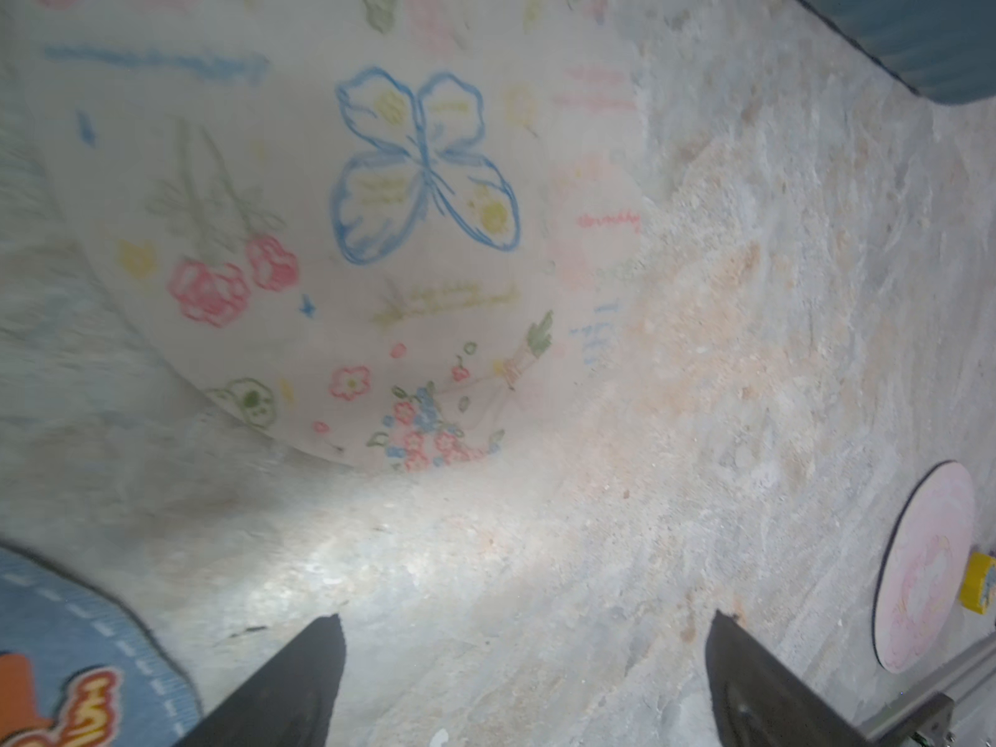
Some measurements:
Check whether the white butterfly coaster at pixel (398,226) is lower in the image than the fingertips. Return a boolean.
false

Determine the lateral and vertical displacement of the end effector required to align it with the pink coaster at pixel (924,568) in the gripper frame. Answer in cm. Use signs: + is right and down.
[33.8, 20.5]

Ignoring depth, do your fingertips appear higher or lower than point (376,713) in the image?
higher

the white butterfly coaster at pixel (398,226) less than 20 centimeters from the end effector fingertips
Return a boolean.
true

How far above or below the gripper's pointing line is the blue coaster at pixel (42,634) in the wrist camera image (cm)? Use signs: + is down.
0.7

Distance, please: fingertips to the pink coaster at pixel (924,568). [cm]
43.8

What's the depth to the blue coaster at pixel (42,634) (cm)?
10.0

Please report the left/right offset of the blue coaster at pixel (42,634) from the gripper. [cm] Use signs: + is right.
-11.8

